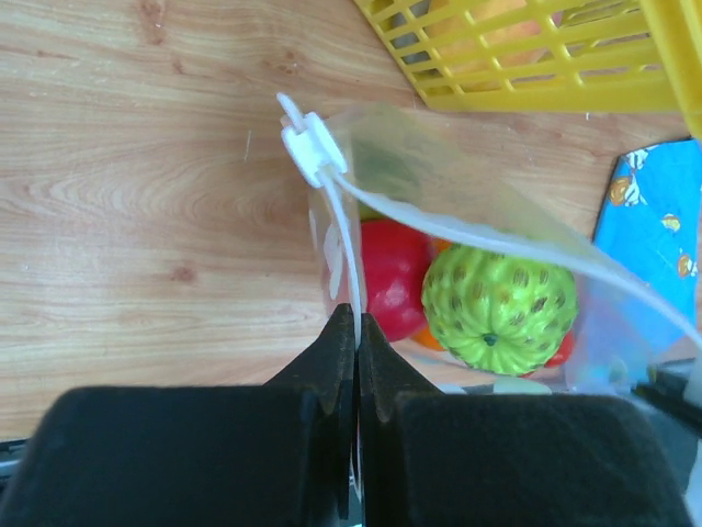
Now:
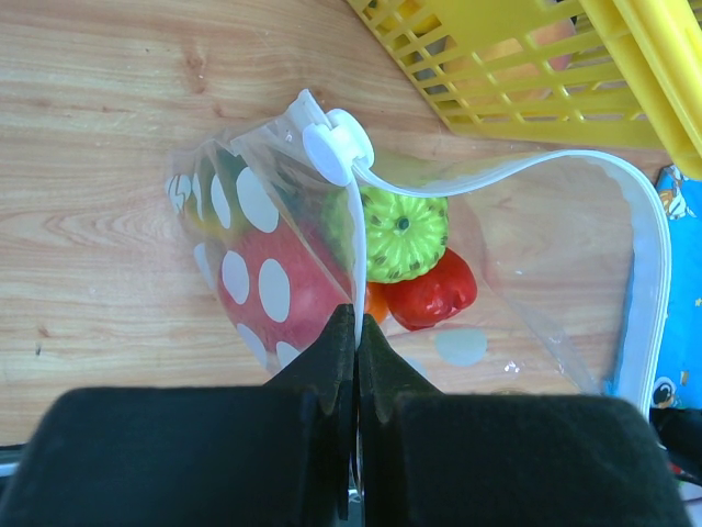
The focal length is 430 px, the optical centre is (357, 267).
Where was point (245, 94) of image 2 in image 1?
[208, 51]
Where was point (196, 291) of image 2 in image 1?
[151, 269]
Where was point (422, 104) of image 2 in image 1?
[399, 76]
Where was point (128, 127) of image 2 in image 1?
[70, 78]
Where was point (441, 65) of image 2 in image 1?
[425, 28]
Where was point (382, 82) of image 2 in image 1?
[357, 49]
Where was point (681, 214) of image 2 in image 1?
[635, 201]
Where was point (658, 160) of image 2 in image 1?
[617, 148]
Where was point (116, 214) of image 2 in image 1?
[55, 179]
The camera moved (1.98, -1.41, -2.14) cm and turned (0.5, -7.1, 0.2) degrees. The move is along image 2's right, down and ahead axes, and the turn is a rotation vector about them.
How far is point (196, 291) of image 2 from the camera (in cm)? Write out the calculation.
Same point in image 1: (151, 269)
Lens distortion: small
Corrected for the turn = (151, 269) rotated by (-0.5, 7.1, -0.2) degrees = (213, 273)
Disparity in y = 273 - 291 = -18 px
Pixels from centre = 273 - 267 = 6 px
Depth = (focal length * move down - pixels from centre * move ahead) / disparity = (430 * (-1.41) - 6 * (-2.14)) / (-18) = (-606.3 - (-12.84)) / (-18) = -593.46 / (-18) = 33.0 cm
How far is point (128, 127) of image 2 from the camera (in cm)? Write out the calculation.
Same point in image 1: (70, 78)
Lens distortion: small
Corrected for the turn = (70, 78) rotated by (-0.5, 7.1, -0.2) degrees = (142, 96)
Disparity in y = 96 - 127 = -31 px
Pixels from centre = 96 - 267 = -171 px
Depth = (focal length * move down - pixels from centre * move ahead) / disparity = (430 * (-1.41) - (-171) * (-2.14)) / (-31) = (-606.3 - 365.94) / (-31) = -972.24 / (-31) = 31.4 cm
